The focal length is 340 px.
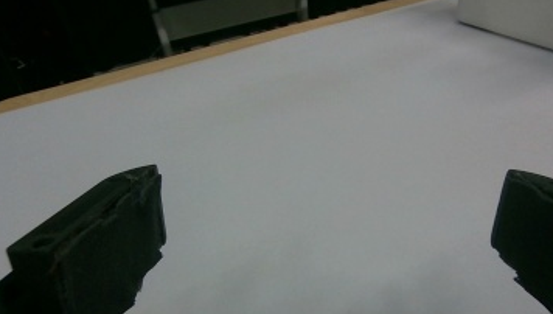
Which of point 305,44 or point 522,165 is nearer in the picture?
point 522,165

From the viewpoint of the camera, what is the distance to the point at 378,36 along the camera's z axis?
0.435 m

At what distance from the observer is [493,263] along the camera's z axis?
0.554 ft

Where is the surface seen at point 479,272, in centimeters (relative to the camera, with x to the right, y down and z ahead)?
(10.5, 6.0, 16.6)

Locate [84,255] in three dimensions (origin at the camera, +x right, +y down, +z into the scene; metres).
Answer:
(-0.035, 0.018, 0.064)

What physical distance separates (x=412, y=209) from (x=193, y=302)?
137mm

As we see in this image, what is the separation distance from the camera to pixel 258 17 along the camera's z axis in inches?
71.07

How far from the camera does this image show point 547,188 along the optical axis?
0.230 feet

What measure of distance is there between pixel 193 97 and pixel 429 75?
0.242m

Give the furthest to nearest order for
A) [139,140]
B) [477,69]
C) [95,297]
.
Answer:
[477,69] > [139,140] > [95,297]

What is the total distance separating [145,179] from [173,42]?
1824 millimetres

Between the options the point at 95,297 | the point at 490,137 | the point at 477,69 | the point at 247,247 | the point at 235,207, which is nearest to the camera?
the point at 95,297

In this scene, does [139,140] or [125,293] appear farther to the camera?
[139,140]

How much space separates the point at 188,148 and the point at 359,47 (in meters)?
0.253

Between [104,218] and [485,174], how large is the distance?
232 millimetres

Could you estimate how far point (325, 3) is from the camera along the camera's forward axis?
7.820 ft

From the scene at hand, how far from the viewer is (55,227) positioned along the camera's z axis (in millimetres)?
65

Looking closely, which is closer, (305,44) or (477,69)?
(477,69)

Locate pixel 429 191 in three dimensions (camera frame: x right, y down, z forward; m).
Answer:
(0.100, 0.023, 0.214)

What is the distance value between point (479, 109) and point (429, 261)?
0.173 m

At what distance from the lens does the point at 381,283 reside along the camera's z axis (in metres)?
0.168

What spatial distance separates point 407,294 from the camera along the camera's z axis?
0.162 metres

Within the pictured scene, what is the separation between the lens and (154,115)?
0.329m
